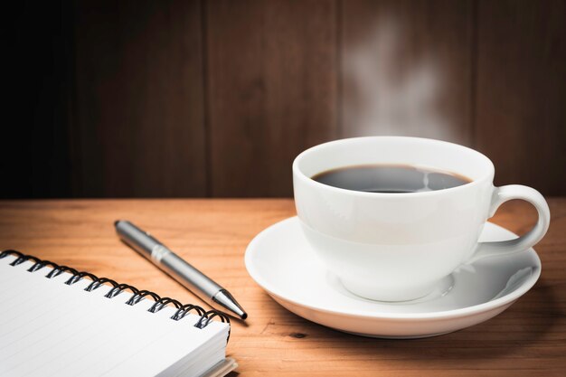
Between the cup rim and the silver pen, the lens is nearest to the cup rim.
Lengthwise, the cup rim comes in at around 96 millimetres.
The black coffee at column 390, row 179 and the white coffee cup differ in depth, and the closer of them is the white coffee cup.
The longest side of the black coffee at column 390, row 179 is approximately 81 millimetres.
